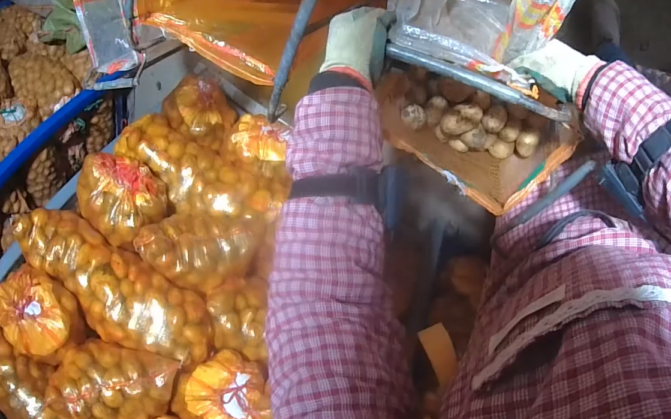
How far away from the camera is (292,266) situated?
0.322 metres

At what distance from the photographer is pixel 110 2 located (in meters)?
0.560

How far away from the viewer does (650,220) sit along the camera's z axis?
0.279m

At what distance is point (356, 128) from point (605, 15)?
84.1 centimetres

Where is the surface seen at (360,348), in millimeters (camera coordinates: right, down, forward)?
(17, 107, 269)

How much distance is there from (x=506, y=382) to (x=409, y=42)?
0.337m

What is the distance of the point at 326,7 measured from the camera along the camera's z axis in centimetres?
49.7

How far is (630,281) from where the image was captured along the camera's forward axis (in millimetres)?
160

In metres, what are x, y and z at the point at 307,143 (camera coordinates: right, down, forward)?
(-0.027, -0.061, 0.343)

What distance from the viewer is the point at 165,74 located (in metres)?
1.430

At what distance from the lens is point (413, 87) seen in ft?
1.785

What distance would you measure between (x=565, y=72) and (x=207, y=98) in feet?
3.608

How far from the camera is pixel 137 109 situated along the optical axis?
63.81 inches

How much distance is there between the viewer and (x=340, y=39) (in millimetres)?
359

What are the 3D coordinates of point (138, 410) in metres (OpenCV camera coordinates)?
(-0.495, 0.476, 0.699)
